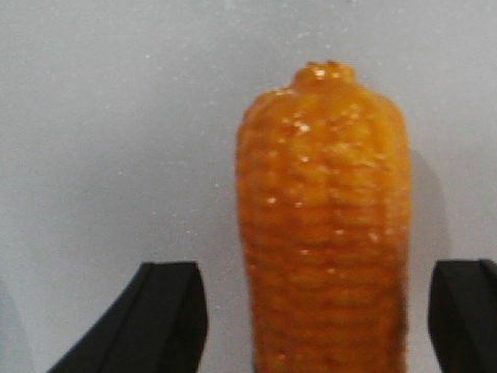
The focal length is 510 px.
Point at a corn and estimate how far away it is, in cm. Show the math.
Location: (324, 171)
Edges: (242, 242), (407, 242)
Apparent span = 407 - 242 = 165 px
Physical span ≈ 3.9 cm
Depth = focal length * physical span / apparent span = 510 * 3.9 / 165 = 12.1 cm
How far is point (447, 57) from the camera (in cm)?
15.3
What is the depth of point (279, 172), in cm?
11.5
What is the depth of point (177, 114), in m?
0.17
